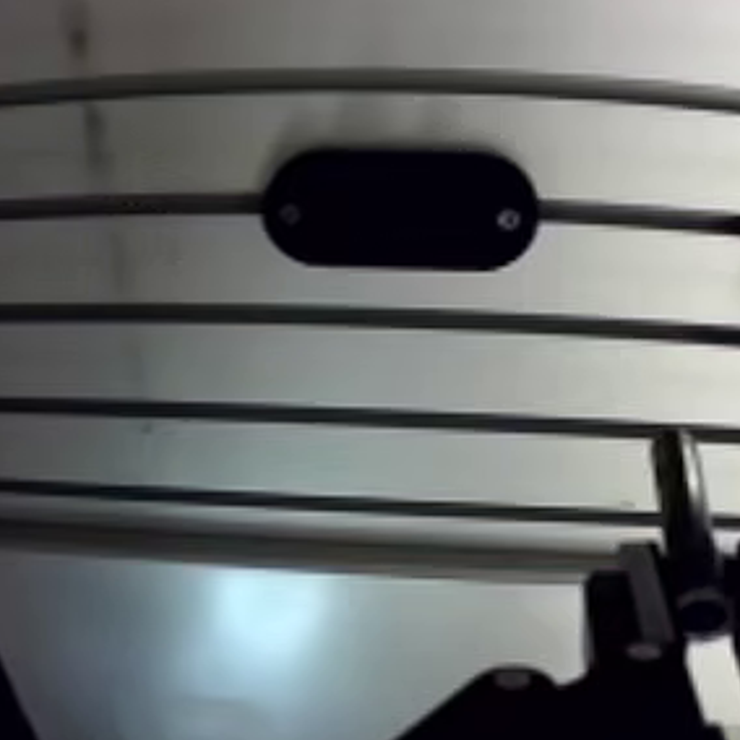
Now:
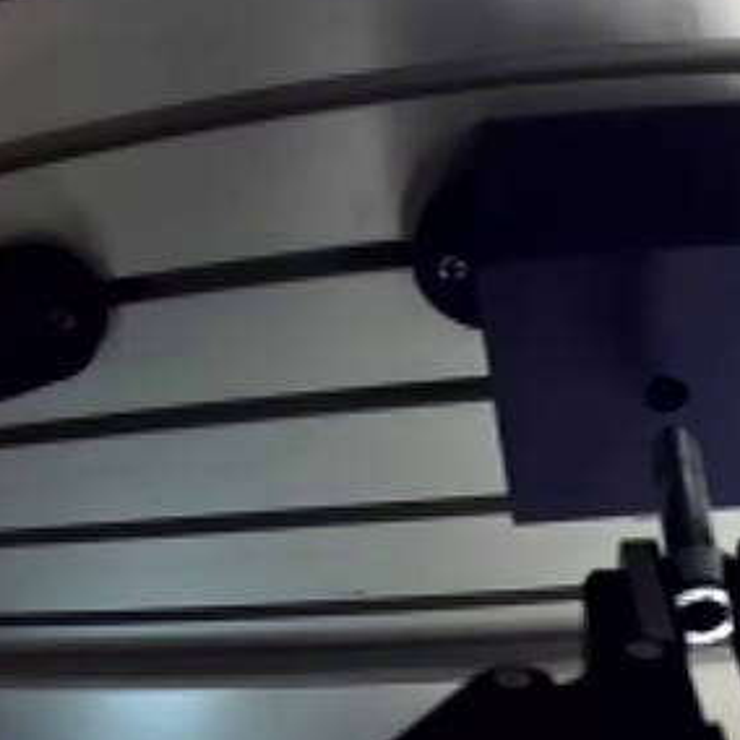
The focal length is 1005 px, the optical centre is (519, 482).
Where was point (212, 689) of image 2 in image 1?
[461, 583]
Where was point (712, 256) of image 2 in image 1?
out of view
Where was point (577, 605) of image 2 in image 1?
out of view
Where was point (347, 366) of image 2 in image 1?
[698, 306]
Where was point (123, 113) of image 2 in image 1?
[611, 76]
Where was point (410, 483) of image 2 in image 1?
[704, 410]
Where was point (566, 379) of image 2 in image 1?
out of view
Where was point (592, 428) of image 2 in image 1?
out of view
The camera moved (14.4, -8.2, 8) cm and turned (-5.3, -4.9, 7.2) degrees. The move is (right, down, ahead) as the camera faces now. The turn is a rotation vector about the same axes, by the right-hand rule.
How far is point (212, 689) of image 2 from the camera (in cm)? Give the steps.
Same point in image 1: (461, 583)
Lens distortion: too large to triangulate
Depth by eye ≈ 39.8 cm
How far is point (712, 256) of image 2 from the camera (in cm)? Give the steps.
Same point in image 1: out of view, so can't triangulate
Depth by eye ≈ 19.1 cm
